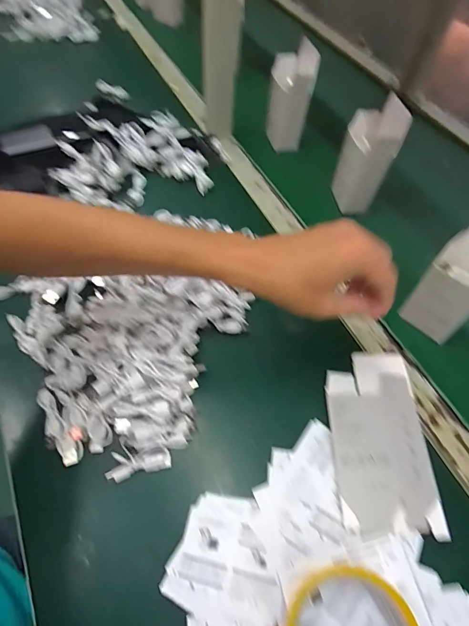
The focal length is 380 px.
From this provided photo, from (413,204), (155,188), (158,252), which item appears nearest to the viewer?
(158,252)

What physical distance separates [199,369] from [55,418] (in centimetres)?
15.7

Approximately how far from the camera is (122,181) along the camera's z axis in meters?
0.600

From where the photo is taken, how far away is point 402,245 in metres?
0.910

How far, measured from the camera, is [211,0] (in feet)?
1.709

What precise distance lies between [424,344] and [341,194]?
30.4 cm

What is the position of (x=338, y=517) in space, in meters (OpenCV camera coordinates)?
(0.097, 0.191, 0.354)

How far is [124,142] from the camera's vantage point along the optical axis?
0.592 meters

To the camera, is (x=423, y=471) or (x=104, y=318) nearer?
(x=423, y=471)

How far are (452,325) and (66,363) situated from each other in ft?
1.456

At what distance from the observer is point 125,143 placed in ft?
1.943

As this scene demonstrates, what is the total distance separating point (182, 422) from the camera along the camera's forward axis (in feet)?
1.302

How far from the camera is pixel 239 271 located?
0.305 m

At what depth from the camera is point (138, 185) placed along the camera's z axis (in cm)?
58.5

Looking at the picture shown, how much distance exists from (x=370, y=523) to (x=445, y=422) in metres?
0.145

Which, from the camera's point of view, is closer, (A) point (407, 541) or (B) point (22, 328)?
(A) point (407, 541)

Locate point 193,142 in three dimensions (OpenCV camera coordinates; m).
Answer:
(-0.069, -0.286, 0.638)

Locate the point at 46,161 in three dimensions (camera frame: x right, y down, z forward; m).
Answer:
(-0.276, -0.223, 0.559)

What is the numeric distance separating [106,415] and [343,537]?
25.4 centimetres

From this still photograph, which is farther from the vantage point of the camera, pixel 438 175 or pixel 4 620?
pixel 438 175

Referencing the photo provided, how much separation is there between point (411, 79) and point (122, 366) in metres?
0.813

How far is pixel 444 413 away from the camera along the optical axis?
420mm

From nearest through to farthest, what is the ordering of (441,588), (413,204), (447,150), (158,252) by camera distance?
(158,252), (441,588), (447,150), (413,204)
